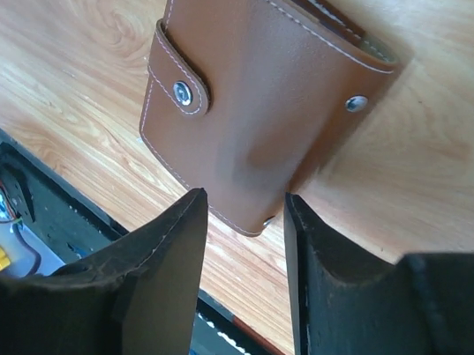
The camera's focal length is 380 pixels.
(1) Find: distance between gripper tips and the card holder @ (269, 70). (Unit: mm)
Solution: I estimate 54 mm.
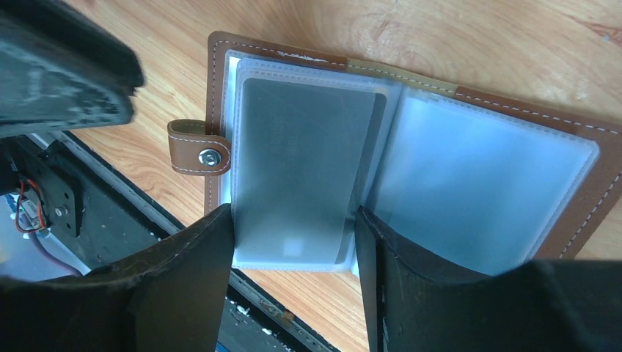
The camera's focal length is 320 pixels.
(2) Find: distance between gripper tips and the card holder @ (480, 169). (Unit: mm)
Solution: I estimate 80 mm.
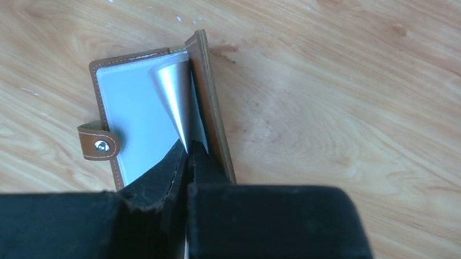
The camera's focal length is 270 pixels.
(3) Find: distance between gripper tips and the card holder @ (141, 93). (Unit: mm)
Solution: I estimate 48 mm.
